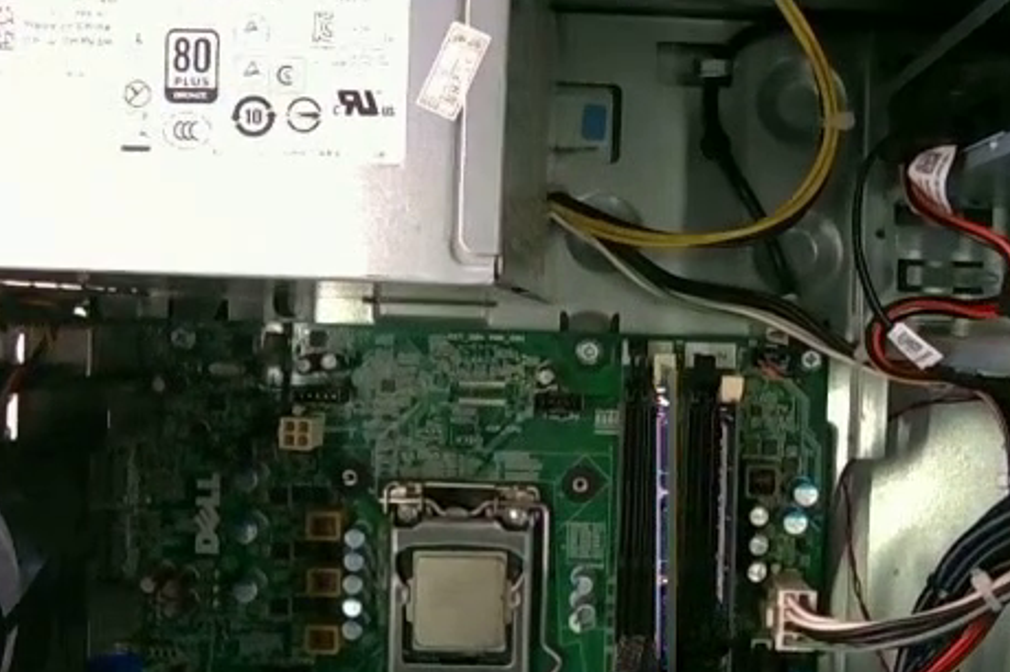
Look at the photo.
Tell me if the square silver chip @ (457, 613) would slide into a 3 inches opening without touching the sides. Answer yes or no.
Yes.
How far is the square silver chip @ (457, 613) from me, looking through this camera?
27.8 centimetres.
